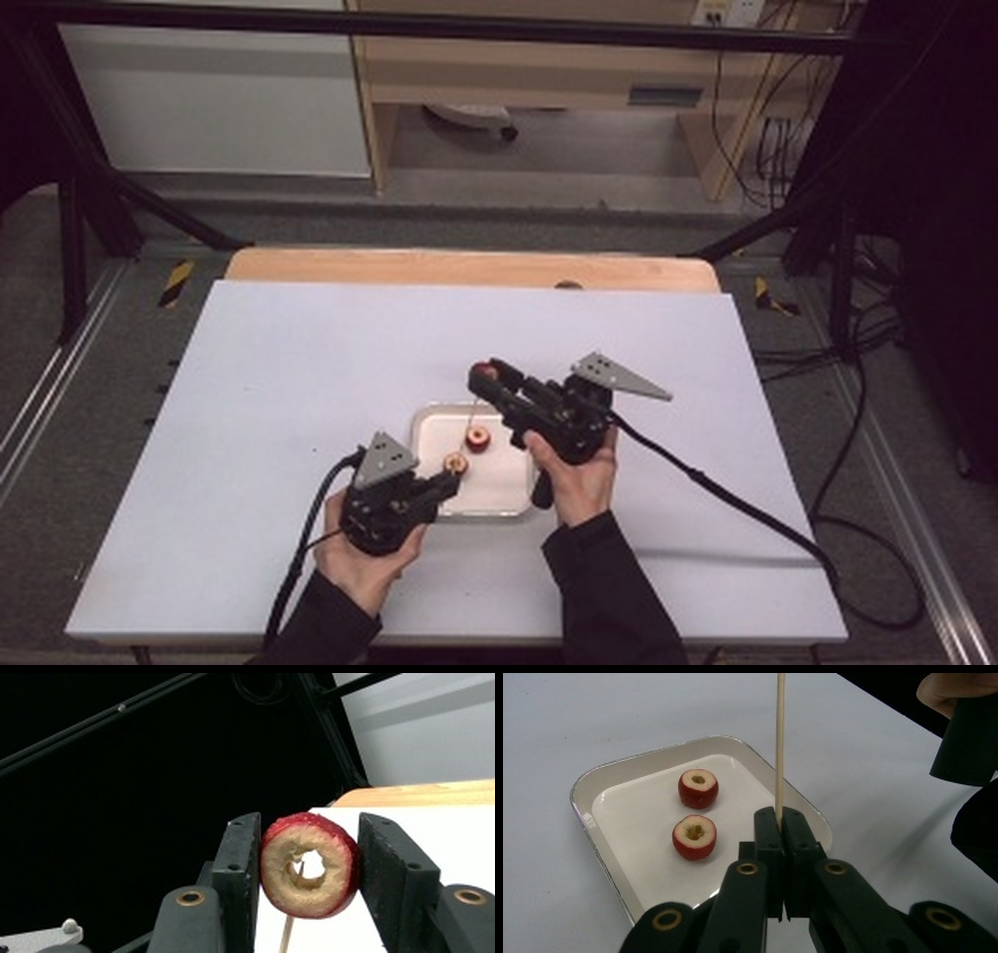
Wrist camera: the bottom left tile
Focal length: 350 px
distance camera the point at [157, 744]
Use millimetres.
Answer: Estimated at 1237 millimetres.
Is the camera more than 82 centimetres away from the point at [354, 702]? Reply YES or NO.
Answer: YES
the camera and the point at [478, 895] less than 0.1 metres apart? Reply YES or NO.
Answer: YES
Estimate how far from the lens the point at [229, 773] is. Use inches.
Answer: It's roughly 54.1 inches from the lens.
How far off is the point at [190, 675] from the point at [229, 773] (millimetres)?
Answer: About 380 millimetres.
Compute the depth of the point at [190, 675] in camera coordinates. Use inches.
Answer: Its depth is about 49.7 inches.
